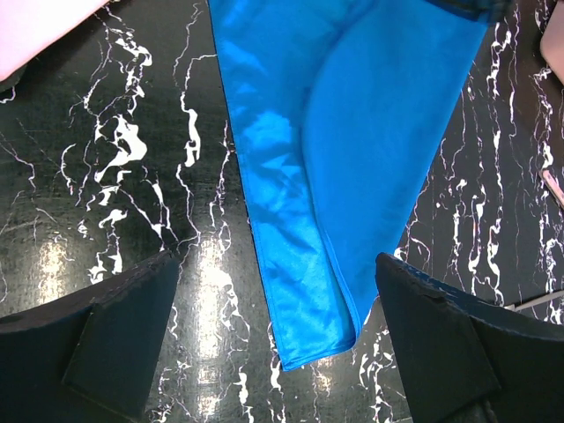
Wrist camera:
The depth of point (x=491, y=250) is 18.7in.
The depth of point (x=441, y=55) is 17.2in.
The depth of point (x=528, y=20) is 20.9in.
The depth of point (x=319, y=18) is 14.5in.
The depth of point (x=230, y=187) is 12.7in.
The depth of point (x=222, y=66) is 12.7in.
